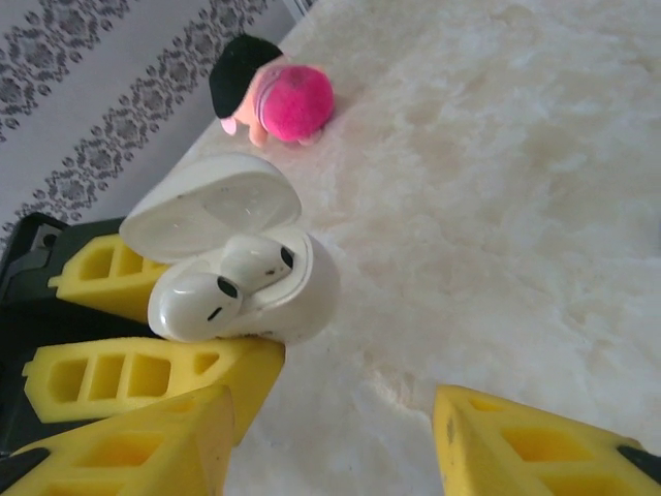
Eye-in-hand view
Best lateral move for the gripper to line up with the pink soft toy: left.
Compared with the pink soft toy, the white oval plastic charging case at (228,195) is, in distance from the camera, closer.
In image terms, to be aligned with the gripper, the white oval plastic charging case at (228,195) must travel to the right.
Sliding the pink soft toy over to the white oval plastic charging case at (228,195) would move it in the image in this vertical direction: down.
